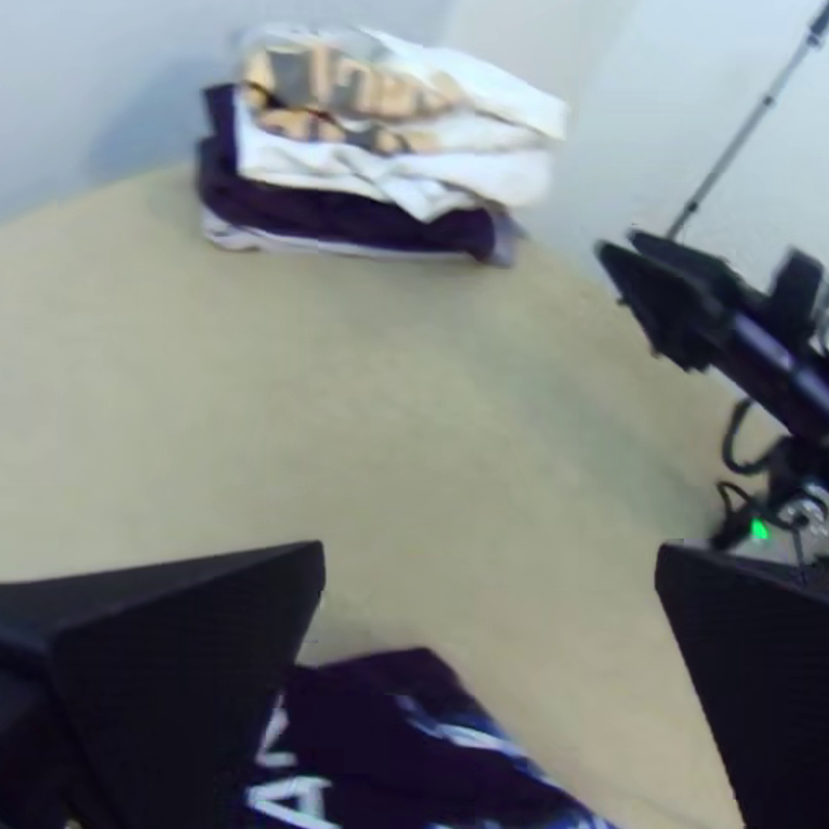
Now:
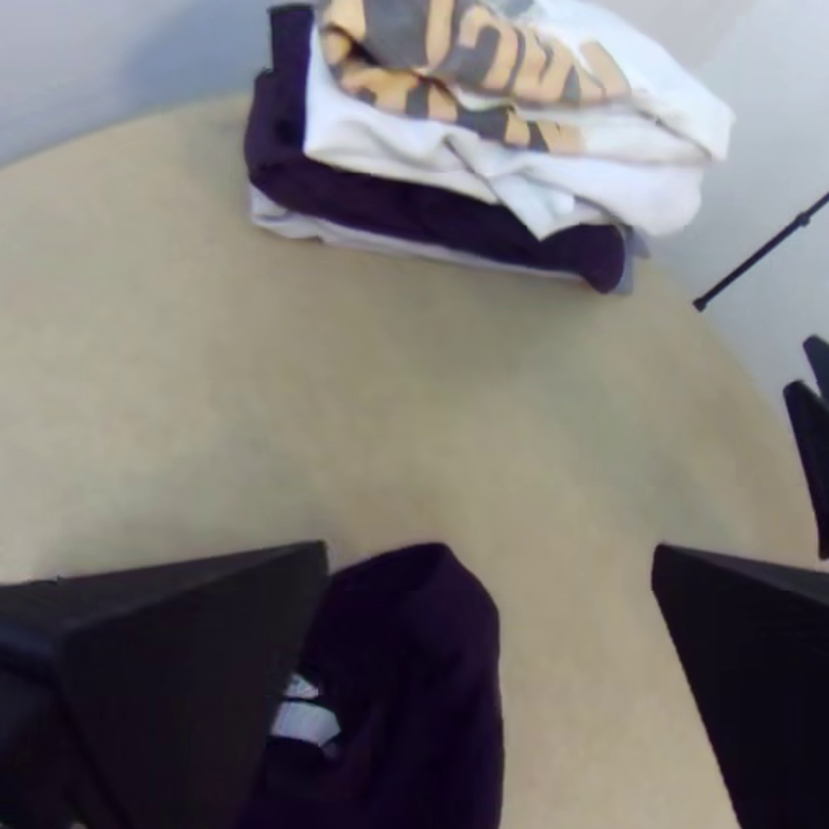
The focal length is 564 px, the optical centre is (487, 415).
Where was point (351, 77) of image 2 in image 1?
[266, 117]
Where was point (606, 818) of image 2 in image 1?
[561, 655]
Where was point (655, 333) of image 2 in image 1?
[542, 293]
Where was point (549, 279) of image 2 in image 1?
[443, 261]
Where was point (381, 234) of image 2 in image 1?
[303, 237]
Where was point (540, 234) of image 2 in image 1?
[423, 218]
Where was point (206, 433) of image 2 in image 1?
[187, 372]
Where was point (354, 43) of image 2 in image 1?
[267, 94]
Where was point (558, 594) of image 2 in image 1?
[478, 469]
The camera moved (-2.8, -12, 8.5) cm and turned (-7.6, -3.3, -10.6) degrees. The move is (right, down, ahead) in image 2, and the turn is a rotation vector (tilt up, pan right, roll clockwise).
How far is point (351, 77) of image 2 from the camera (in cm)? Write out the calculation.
In image 1: (266, 117)
Lens distortion: too large to triangulate
Estimated depth ≈ 24.7 cm
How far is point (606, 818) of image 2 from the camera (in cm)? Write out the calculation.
In image 1: (561, 655)
Lens distortion: too large to triangulate
Estimated depth ≈ 26.1 cm
